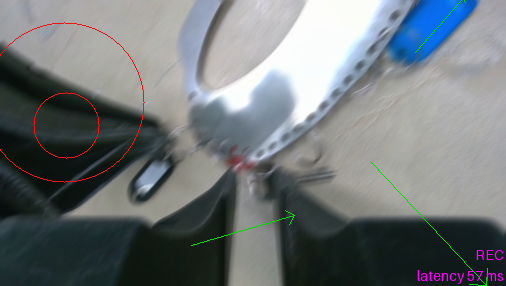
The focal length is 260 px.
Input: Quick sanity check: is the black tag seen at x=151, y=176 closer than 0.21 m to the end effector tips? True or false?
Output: true
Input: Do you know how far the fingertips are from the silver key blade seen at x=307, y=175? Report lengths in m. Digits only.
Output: 0.033
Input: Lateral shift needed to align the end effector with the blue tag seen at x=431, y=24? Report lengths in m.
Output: right: 0.087
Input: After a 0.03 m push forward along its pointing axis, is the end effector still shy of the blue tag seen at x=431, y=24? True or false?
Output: true
